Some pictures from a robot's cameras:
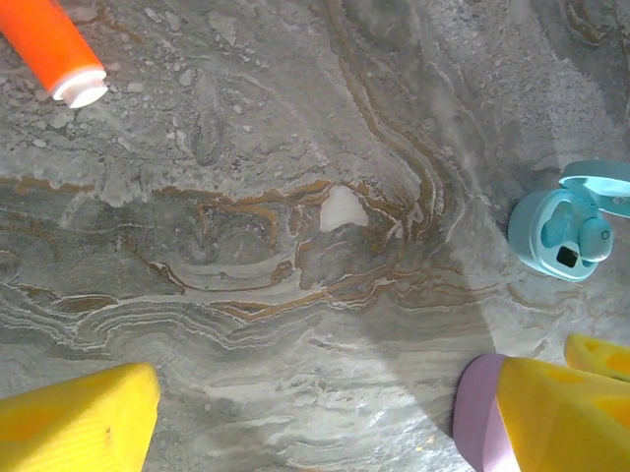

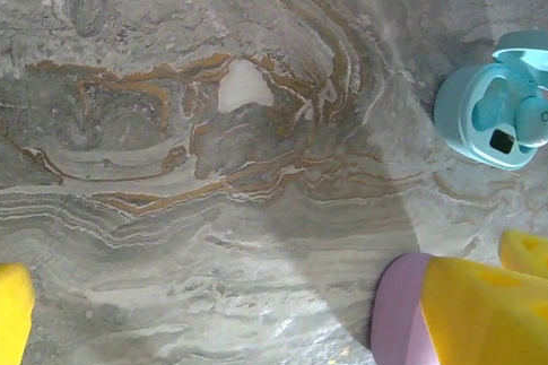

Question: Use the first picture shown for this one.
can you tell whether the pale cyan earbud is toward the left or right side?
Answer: Right

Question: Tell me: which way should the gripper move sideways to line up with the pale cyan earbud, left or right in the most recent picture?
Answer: Right

